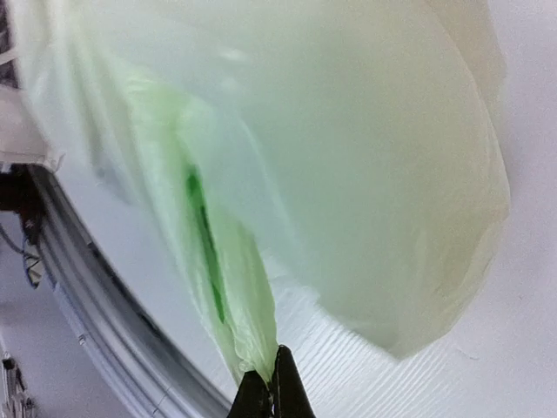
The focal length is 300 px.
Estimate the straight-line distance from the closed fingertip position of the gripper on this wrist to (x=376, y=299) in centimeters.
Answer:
9.6

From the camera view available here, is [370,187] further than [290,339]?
No

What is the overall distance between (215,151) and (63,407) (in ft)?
1.636

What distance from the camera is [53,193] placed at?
1.115ft

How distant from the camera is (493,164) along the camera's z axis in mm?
138

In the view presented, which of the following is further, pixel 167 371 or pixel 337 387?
pixel 167 371

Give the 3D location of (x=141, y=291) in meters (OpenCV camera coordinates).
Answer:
(-0.121, 0.076, 0.253)

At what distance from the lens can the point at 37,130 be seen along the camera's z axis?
0.981 feet

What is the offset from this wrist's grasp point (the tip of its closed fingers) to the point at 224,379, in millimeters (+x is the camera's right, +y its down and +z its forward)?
(-37, 83, 117)

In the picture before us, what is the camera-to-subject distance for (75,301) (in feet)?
0.956

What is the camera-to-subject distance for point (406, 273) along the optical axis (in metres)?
0.159

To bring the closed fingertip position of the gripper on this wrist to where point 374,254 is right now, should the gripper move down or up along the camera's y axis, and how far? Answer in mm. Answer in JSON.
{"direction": "up", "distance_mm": 26}

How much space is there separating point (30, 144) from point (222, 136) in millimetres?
303

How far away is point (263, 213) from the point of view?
19.6 cm

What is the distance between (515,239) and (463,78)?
100 mm

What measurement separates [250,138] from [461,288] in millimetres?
162

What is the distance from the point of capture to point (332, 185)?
176 mm

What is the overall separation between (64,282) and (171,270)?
0.191 meters

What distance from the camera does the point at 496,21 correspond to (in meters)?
0.133

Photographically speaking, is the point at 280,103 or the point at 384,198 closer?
the point at 384,198

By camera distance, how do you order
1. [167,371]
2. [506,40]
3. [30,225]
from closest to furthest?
[506,40]
[167,371]
[30,225]

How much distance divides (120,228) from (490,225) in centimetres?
30.3

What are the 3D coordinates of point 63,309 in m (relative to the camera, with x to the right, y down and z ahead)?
(-0.267, 0.128, 0.304)

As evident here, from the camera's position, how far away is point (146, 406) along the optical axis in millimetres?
236

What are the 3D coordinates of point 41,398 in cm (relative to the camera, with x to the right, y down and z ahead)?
(-46.1, 37.7, 38.8)

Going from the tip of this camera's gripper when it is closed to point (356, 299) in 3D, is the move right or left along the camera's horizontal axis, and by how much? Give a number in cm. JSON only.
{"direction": "right", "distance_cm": 5.2}

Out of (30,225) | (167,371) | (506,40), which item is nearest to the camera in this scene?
(506,40)
